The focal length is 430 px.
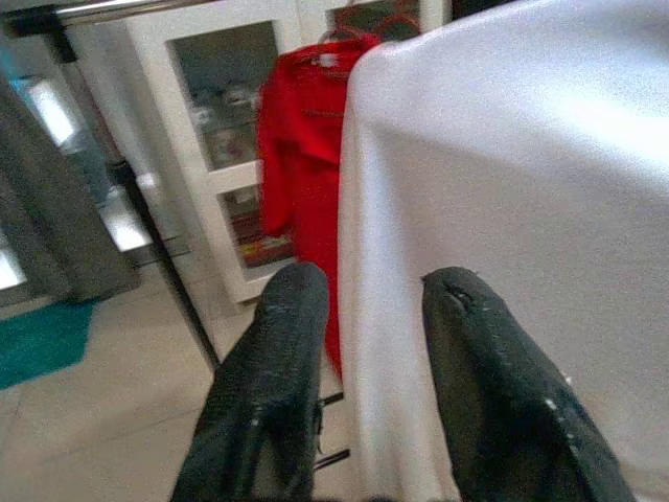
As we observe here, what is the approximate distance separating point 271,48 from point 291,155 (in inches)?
16.70

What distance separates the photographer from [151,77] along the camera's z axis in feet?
2.894

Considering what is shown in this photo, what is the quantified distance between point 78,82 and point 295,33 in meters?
0.574

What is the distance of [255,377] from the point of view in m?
0.062

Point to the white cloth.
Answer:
(523,209)

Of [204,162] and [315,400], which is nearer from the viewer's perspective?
[315,400]

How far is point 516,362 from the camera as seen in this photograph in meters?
0.062

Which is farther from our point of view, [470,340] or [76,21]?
[76,21]

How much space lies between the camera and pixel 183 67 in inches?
35.37

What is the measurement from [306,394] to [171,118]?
98.9cm

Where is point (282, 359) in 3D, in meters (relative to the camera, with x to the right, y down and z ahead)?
(-0.009, 0.016, 0.065)

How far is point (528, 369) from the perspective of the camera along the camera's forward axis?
0.201 feet

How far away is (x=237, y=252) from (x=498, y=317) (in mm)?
1133

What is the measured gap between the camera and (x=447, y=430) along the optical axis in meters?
0.079

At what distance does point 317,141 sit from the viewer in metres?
0.601

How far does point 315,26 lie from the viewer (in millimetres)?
921

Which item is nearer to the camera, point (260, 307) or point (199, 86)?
point (260, 307)

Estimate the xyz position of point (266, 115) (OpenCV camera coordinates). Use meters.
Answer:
(-0.111, -0.207, 0.646)
